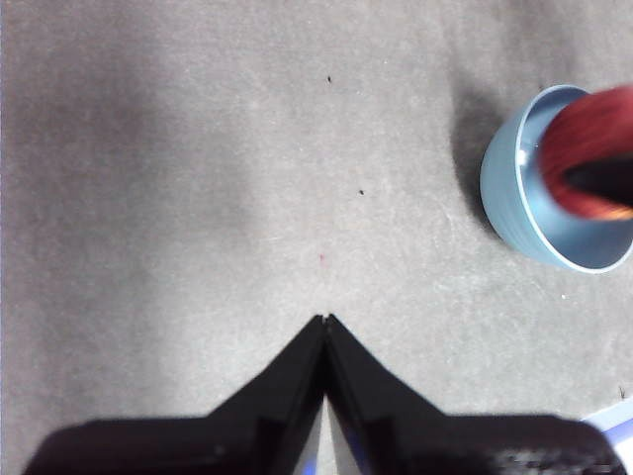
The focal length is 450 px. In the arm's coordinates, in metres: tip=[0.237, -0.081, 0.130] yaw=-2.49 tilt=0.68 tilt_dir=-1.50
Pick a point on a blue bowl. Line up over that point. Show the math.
Blue bowl: at (524, 215)
Spot straight below the gripper: (231, 338)
Error right in the image ≈ 0.156 m
Error up in the image ≈ 0.068 m
Image right, in the arm's axes = (cos(yaw), sin(yaw)) = (cos(-2.49), sin(-2.49)) = (-0.795, -0.606)
Image up, in the arm's axes = (-sin(yaw), cos(yaw)) = (0.606, -0.795)
Move = error right × image right + error up × image up = 0.156 × (-0.795, -0.606) + 0.068 × (0.606, -0.795) = (-0.083, -0.149) m
New position = tip + move = (0.237, -0.081) + (-0.083, -0.149) = (0.154, -0.230) m
Length of the move = √((-0.083)² + (-0.149)²) = 0.171 m
Already lined up (within 0.02 m)? 0.171 ≥ 0.02, so no
